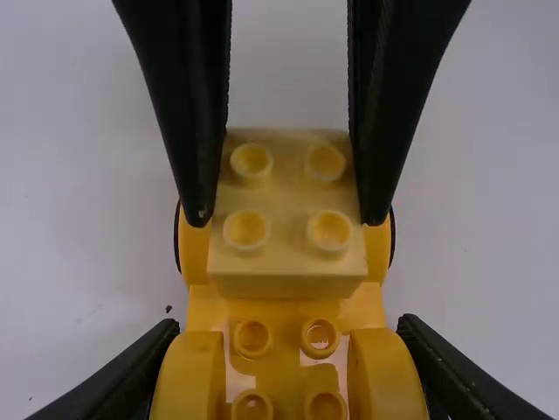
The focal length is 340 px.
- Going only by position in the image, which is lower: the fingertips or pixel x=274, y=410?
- Pixel x=274, y=410 is lower in the image.
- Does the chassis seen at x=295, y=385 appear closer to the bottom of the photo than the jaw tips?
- Yes.
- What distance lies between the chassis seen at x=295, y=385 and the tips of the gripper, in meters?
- 0.017 meters, roughly.
